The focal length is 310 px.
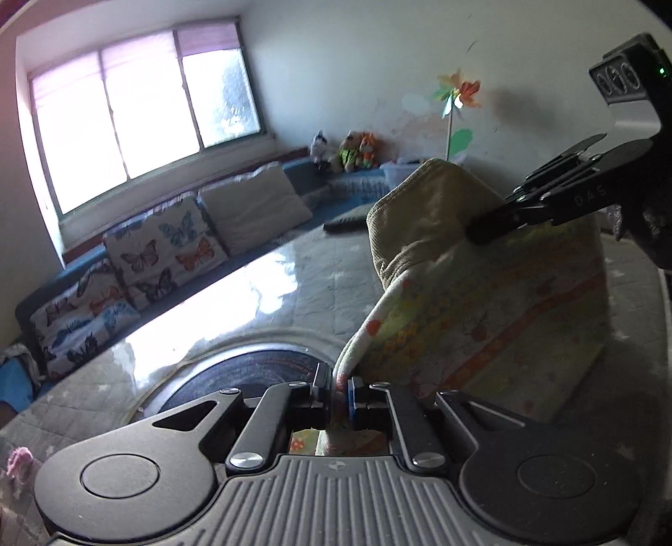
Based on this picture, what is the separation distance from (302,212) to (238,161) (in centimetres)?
107.2

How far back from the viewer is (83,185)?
1.738m

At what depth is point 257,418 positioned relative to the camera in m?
0.082

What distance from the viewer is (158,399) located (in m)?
0.317

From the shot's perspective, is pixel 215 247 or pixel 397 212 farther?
pixel 215 247

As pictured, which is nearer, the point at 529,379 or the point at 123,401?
the point at 529,379

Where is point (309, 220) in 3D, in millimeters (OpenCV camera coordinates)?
(-188, -476, 1942)

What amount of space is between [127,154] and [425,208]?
8.920 feet

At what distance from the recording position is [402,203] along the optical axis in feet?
0.685

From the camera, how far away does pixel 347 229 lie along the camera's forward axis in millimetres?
665

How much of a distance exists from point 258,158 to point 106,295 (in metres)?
1.873

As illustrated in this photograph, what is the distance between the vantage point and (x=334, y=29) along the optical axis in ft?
5.192

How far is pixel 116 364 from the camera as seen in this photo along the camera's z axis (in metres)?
0.396

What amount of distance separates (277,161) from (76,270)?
174.7 centimetres

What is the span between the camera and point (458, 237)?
0.655 ft

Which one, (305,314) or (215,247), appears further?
(215,247)

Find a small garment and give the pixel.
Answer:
[483,294]

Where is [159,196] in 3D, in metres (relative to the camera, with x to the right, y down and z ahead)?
(-1.431, -0.788, 2.100)
